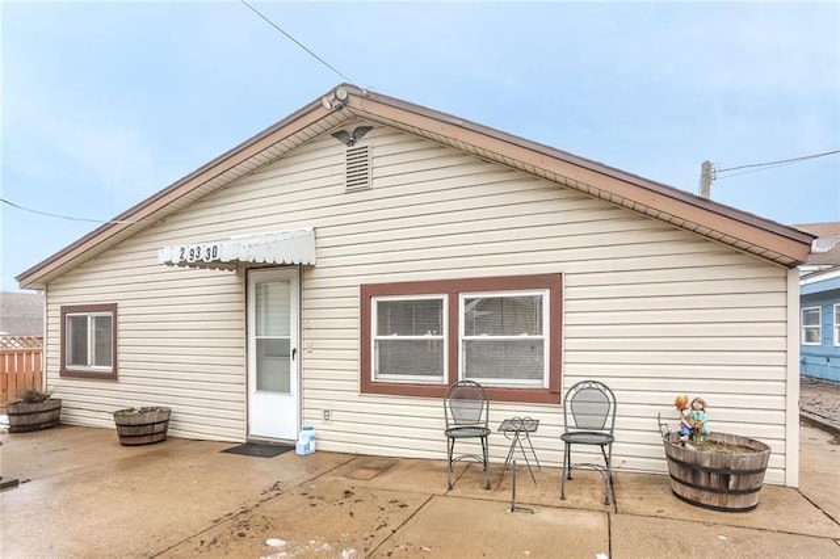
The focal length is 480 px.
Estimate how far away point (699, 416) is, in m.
3.94
